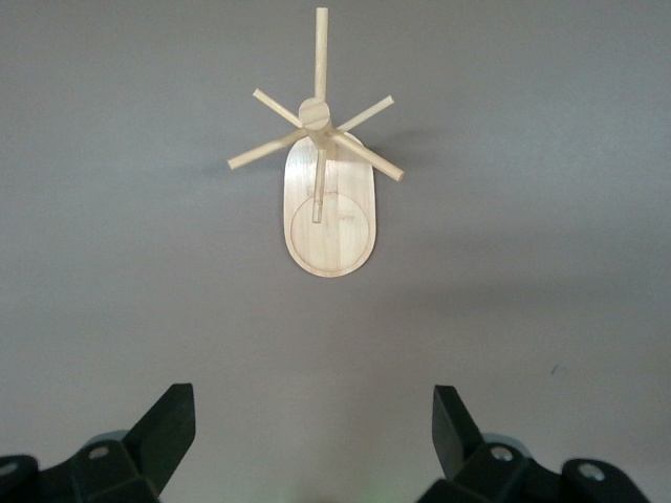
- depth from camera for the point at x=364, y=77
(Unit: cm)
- approx. 59 centimetres
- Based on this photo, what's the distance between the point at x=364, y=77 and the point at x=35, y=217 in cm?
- approx. 55 centimetres
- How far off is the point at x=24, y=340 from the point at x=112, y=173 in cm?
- approx. 31 centimetres
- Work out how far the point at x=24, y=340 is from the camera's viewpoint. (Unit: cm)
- approx. 65 centimetres
